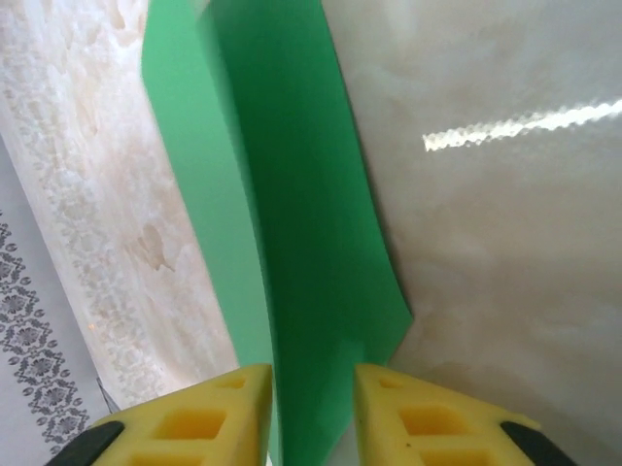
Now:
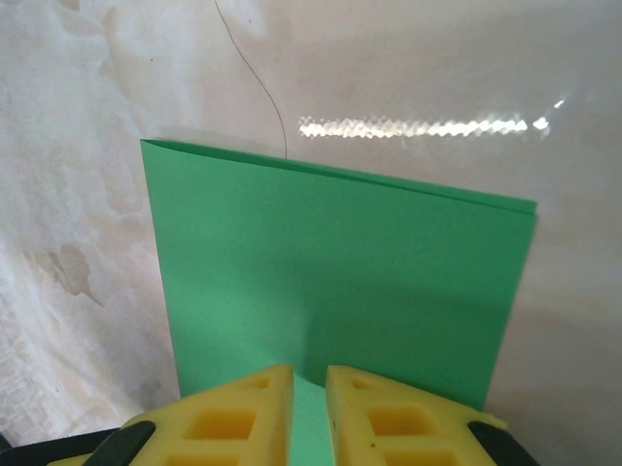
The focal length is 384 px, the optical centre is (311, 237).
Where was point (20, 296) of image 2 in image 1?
[128, 289]
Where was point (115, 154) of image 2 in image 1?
[160, 130]
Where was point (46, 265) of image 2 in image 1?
[138, 251]
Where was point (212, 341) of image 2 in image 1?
[241, 266]
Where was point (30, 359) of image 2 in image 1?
[142, 347]
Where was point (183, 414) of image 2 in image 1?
on the gripper
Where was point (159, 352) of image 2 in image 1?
[213, 296]
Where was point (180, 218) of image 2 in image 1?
[202, 161]
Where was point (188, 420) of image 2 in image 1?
on the gripper
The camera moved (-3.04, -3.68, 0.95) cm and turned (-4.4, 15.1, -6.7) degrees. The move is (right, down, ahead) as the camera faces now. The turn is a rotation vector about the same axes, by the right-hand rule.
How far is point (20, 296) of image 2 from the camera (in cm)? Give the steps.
Match in image 1: (128, 289)
Lens distortion: small
Corrected for the turn = (128, 289) rotated by (4.4, -15.1, 6.7) degrees = (-20, 234)
Shift in y = 234 - 296 = -62 px
Pixels from centre = 234 - 237 = -3 px
Depth = (focal length * move down - pixels from centre * move ahead) / shift = (384 * (-3.68) - (-3) * 0.95) / (-62) = (-1413.12 - (-2.85)) / (-62) = -1410.27 / (-62) = 22.7 cm
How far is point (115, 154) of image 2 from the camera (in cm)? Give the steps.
Match in image 1: (160, 130)
Lens distortion: small
Corrected for the turn = (160, 130) rotated by (4.4, -15.1, 6.7) degrees = (39, 51)
Shift in y = 51 - 154 = -103 px
Pixels from centre = 51 - 237 = -186 px
Depth = (focal length * move down - pixels from centre * move ahead) / shift = (384 * (-3.68) - (-186) * 0.95) / (-103) = (-1413.12 - (-176.7)) / (-103) = -1236.42 / (-103) = 12.0 cm
